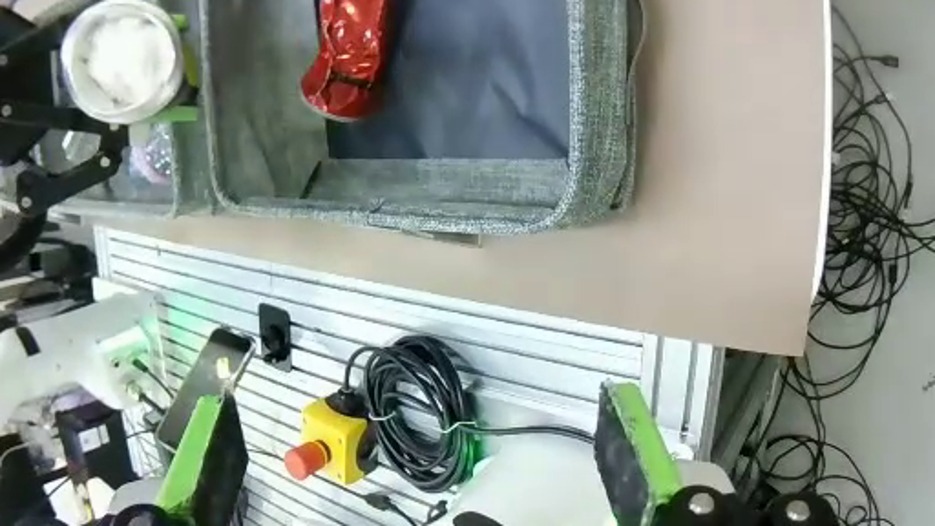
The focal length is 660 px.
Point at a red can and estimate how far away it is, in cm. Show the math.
Pixel: (351, 24)
Edge pixels: (318, 18), (390, 34)
Apparent span = √((390 − 318)² + (34 − 18)²) = 74 px
Real span ≈ 4.9 cm
Depth = focal length × real span ÷ apparent span = 660 × 4.9 ÷ 74 = 43.7 cm
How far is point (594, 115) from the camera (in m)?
0.30
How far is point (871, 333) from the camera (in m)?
0.95
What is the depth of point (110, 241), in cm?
110.7
